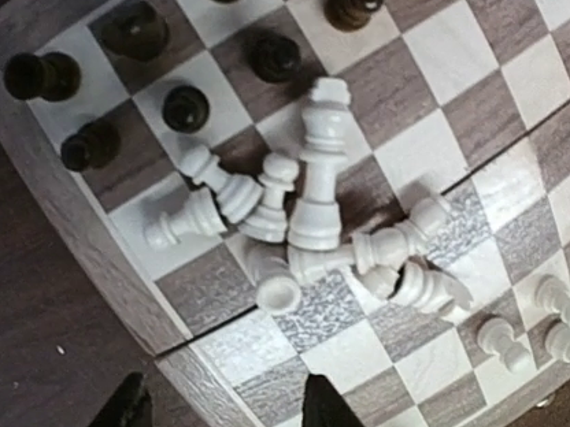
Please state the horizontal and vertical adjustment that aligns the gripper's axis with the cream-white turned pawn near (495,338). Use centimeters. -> Right: 11.2 centimeters and down: 4.9 centimeters
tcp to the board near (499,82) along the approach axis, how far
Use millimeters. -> 88 millimeters
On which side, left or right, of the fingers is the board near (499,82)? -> Right
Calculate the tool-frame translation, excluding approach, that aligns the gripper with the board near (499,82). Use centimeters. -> Right: 10.2 centimeters and up: 4.9 centimeters
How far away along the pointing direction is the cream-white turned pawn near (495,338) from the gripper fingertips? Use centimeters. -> 5.3 centimeters
